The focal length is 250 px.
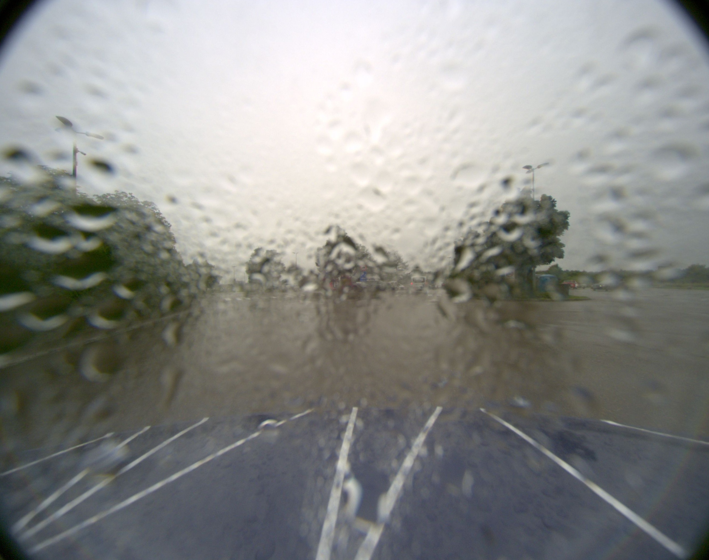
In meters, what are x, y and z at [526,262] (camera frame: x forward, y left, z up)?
(16.29, -11.15, 1.32)

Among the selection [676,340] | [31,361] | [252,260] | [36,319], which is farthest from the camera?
[252,260]

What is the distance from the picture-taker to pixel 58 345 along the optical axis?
719 centimetres

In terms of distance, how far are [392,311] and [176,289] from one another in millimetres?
12812

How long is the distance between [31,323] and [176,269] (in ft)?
29.7

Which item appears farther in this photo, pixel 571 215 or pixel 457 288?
pixel 457 288

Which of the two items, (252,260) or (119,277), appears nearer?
(119,277)

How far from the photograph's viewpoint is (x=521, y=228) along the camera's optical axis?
15.6 m

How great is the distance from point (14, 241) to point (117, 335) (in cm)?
342

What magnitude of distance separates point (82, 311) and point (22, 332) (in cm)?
196

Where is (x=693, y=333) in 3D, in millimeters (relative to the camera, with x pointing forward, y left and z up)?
(6791, -9214, -1388)

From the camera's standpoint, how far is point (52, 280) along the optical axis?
7.24m

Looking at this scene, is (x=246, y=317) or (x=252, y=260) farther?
(x=252, y=260)

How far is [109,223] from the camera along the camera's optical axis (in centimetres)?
1283

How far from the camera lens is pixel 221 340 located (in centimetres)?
725

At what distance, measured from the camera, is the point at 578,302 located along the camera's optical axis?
596 inches

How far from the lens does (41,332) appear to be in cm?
688

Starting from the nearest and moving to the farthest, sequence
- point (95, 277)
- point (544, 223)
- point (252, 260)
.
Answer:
point (95, 277) < point (544, 223) < point (252, 260)

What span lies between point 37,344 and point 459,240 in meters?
30.5

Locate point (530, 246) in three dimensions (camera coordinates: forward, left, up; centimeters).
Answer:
(1575, -1105, 230)

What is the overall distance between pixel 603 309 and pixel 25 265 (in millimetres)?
21501

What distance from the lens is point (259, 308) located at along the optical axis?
636 inches

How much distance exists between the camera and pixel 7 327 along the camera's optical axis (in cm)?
603
